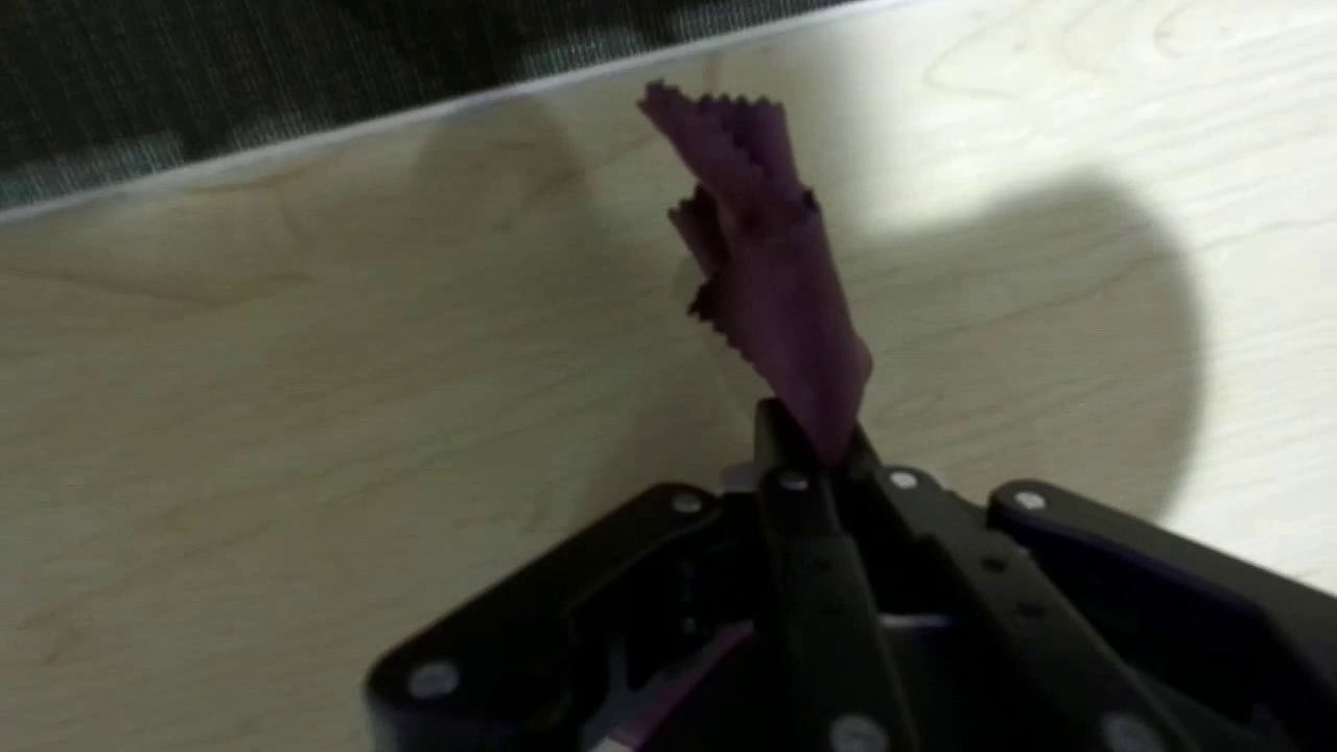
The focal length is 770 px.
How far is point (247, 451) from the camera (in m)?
0.180
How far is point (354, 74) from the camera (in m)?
0.159
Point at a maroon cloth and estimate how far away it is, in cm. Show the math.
Position in the image: (782, 292)
Opposite edges: (698, 98), (826, 465)
Size in pixels = sqrt((826 - 698)^2 + (465 - 98)^2) = 389 px
Physical size ≈ 7.2 cm
Depth = focal length * physical size / size in pixels = 770 * 7.2 / 389 = 14.3 cm
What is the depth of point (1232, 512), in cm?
23.5
